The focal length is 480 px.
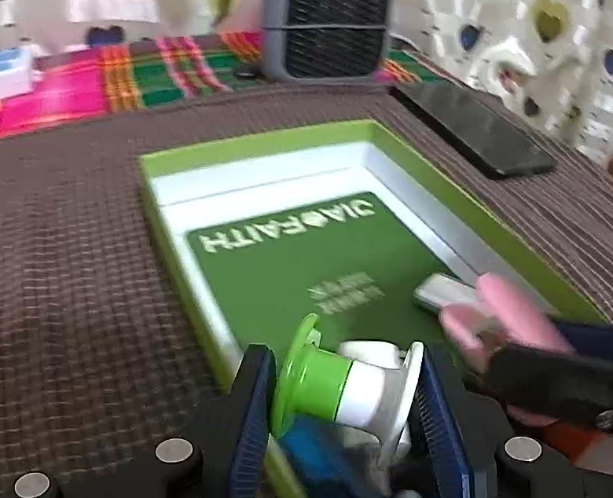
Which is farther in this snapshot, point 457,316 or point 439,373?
point 457,316

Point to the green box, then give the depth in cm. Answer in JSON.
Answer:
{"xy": [343, 137], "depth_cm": 29.4}

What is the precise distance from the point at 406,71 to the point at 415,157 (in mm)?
277

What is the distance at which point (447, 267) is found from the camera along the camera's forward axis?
0.813ft

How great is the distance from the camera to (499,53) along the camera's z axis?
675mm

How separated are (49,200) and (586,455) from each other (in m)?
0.294

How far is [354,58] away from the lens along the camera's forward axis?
0.403 m

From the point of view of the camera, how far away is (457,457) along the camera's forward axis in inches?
3.01

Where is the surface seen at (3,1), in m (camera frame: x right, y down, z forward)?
(-0.327, -0.255, 0.389)

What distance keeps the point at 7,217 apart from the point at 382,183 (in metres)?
0.234

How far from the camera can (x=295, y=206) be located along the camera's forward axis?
0.902 feet

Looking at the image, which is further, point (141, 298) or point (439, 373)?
point (141, 298)

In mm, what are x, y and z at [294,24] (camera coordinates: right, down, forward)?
(-12, -185, 370)

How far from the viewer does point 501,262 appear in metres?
0.228

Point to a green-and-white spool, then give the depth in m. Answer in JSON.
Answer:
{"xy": [343, 386], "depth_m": 0.110}

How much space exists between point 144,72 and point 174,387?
0.348 metres

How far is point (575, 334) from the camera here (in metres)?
0.129

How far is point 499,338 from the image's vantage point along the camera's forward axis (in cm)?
13.7

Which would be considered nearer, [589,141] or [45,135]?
[45,135]
